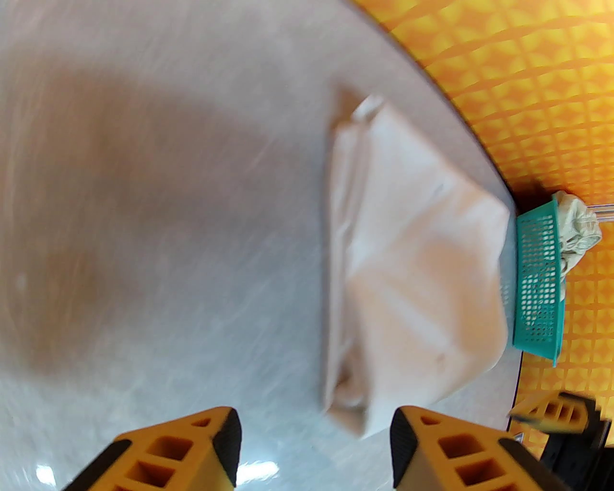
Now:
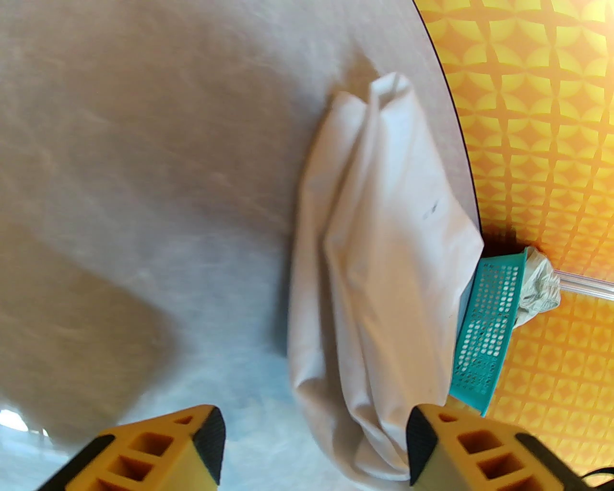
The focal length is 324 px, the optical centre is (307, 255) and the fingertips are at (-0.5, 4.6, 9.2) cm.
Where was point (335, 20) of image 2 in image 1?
[309, 77]
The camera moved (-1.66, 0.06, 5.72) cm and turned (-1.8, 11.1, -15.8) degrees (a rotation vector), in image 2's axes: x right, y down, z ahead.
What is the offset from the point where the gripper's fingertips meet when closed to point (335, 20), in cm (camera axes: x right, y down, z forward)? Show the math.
Match in image 1: (309, 77)
Lens distortion: too large to triangulate
Depth: about 13.6 cm
Right of the camera: about 1.5 cm
Down from the camera: about -12.6 cm
Offset = (right, down, depth) - fingertips = (1.5, -12.6, 13.6) - (-0.5, 4.6, 9.2) = (2.0, -17.2, 4.4) cm
Between the fingers? no
